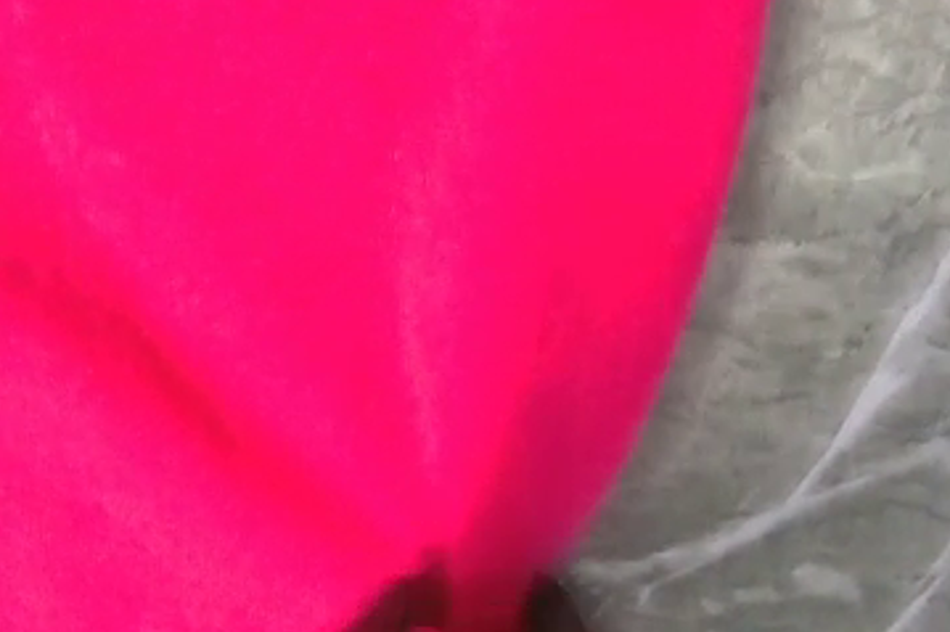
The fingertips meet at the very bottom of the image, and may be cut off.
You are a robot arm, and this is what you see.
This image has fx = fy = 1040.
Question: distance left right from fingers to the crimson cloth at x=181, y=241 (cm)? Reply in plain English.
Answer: Lining my fingers up with the crimson cloth takes a sideways move of 3.8 centimeters to the left.

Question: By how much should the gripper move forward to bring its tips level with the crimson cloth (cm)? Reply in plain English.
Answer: The axial distance from the jaws to the crimson cloth is 2.7 centimeters.

